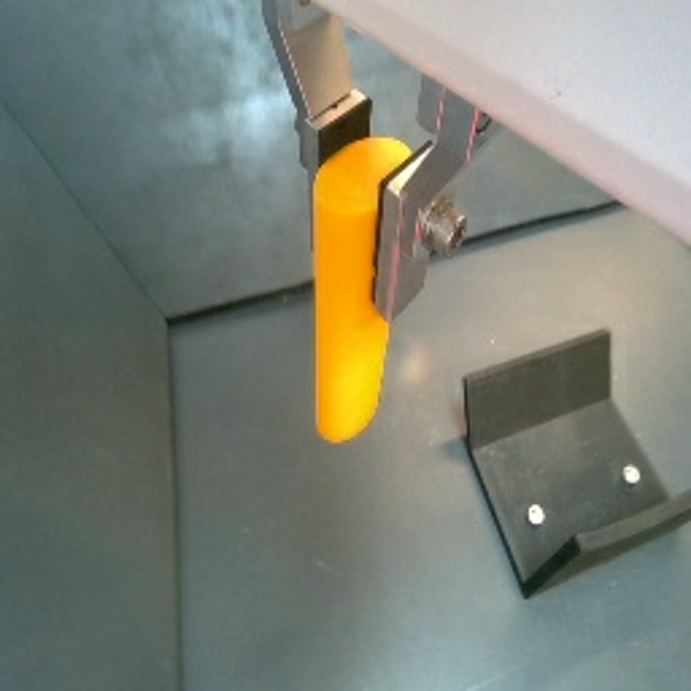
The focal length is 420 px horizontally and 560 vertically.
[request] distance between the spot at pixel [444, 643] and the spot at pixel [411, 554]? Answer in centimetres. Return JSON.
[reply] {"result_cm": 4}
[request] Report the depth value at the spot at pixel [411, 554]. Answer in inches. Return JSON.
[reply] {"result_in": 11}
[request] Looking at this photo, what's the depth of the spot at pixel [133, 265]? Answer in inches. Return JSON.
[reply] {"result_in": 13}
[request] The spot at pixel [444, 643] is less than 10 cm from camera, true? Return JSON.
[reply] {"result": false}
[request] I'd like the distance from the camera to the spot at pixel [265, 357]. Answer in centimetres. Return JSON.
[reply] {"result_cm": 34}
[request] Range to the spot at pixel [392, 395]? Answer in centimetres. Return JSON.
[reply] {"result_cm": 33}
